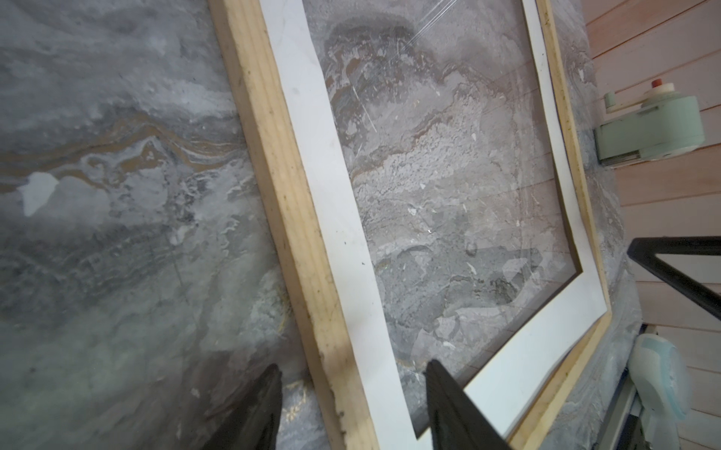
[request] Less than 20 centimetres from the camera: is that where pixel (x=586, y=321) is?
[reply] No.
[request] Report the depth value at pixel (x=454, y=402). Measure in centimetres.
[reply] Somewhere near 7.2 centimetres.
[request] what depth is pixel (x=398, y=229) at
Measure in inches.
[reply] Depth: 6.0 inches.
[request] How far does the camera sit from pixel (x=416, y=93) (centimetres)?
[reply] Roughly 17.1 centimetres from the viewpoint.
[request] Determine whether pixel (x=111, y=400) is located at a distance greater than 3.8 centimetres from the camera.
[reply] Yes.
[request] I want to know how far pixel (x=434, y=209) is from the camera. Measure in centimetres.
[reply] It's about 17.0 centimetres away.
